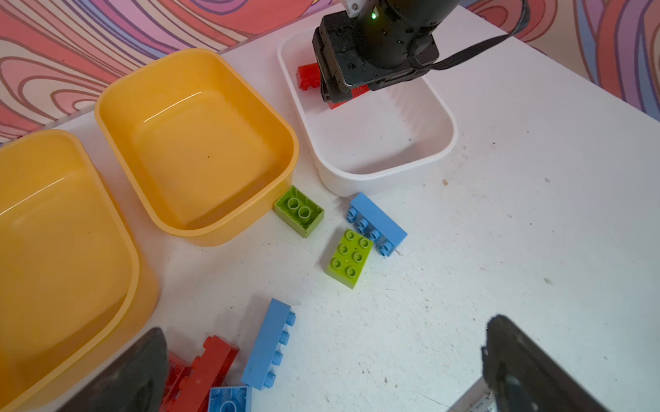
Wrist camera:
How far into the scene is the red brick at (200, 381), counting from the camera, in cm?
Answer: 23.0 centimeters.
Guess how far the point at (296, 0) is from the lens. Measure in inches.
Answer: 20.0 inches.
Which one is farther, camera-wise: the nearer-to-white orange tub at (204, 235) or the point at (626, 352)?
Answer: The point at (626, 352).
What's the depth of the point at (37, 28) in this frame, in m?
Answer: 0.312 meters.
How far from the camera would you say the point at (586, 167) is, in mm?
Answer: 386 millimeters.
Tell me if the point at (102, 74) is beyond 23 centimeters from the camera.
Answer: Yep.
